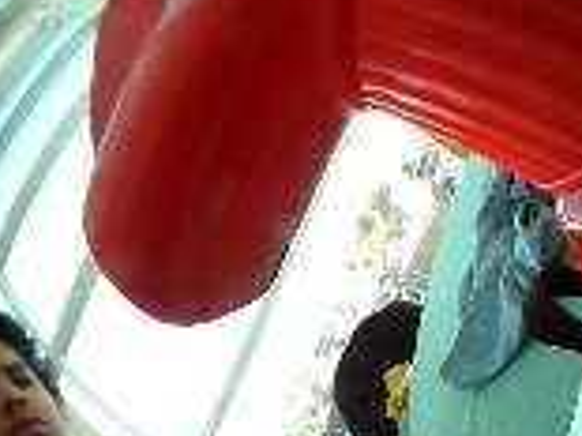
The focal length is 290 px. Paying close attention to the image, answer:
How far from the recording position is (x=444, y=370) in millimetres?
313

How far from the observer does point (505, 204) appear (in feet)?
1.027

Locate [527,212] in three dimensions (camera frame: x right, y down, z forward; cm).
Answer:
(27.1, -0.1, 26.9)

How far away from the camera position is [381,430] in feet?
2.148

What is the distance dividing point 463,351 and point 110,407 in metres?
2.075

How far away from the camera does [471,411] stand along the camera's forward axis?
269mm

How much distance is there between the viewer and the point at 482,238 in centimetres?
33.2

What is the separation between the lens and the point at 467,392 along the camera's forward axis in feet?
0.976

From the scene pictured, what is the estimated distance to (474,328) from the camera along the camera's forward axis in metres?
0.294

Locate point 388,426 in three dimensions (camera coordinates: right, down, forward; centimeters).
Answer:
(23.8, 56.4, 65.2)

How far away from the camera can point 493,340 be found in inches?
10.73

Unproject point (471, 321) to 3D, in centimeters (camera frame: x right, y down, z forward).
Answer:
(21.1, 13.0, 29.9)

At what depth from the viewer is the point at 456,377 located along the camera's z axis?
0.982ft
